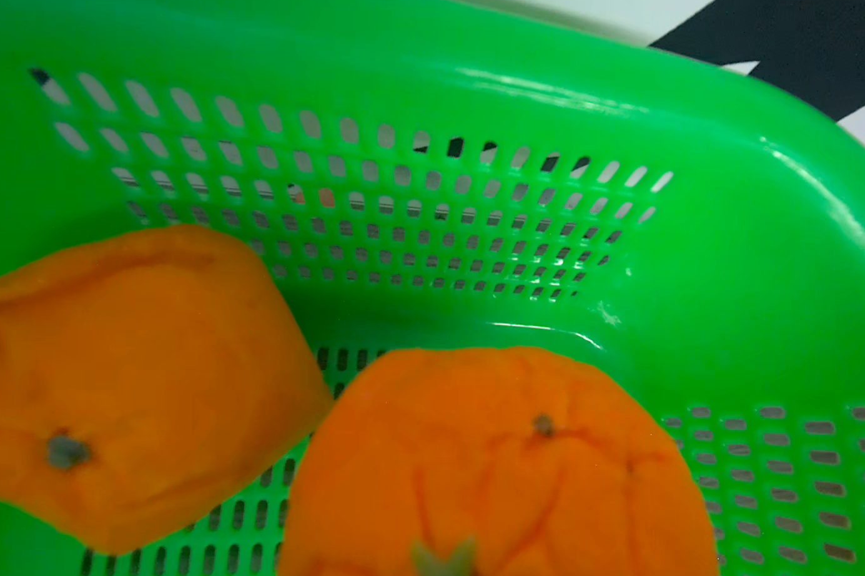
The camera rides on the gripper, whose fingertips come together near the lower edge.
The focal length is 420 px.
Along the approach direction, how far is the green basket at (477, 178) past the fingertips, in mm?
~43 mm.

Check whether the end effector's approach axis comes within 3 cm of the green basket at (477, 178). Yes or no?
No.

